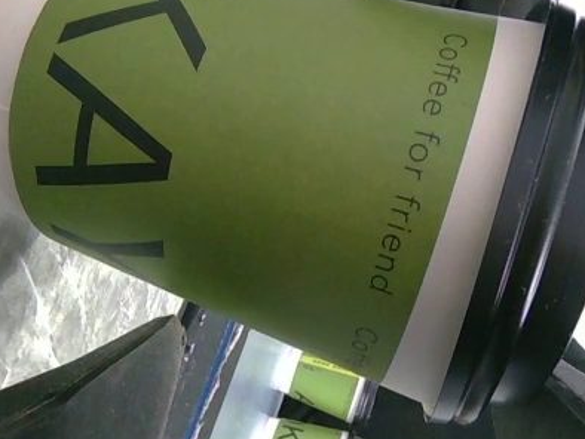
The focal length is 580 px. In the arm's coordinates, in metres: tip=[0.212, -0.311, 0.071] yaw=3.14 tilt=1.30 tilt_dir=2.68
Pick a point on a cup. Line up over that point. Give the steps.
Cup: at (265, 159)
Spot straight below the gripper: (51, 244)
Gap right in the image ≈ 0.017 m
Gap up in the image ≈ 0.062 m
Image right, in the arm's axes = (cos(yaw), sin(yaw)) = (cos(3.14), sin(3.14)) = (-1.000, 0.002)
Image up, in the arm's axes = (-sin(yaw), cos(yaw)) = (-0.002, -1.000)
Move = gap right * image right + gap up * image up = 0.017 * (-1.000, 0.002) + 0.062 * (-0.002, -1.000) = (-0.017, -0.062) m
New position = tip + move = (0.212, -0.311) + (-0.017, -0.062) = (0.195, -0.373) m
Distance to move = sqrt((-0.017)^2 + (-0.062)^2) = 0.064 m
Lined up to begin with (within 0.02 m)? 0.064 >= 0.02, so no
